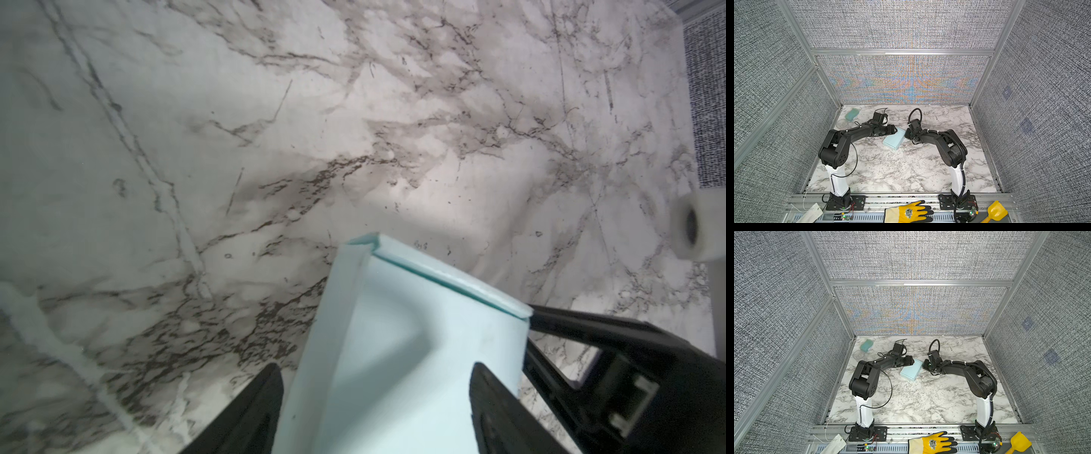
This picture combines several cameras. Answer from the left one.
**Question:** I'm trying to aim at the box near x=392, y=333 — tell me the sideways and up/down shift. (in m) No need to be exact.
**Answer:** right 0.01 m; up 0.01 m

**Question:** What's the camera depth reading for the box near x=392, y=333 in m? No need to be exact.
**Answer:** 0.10 m

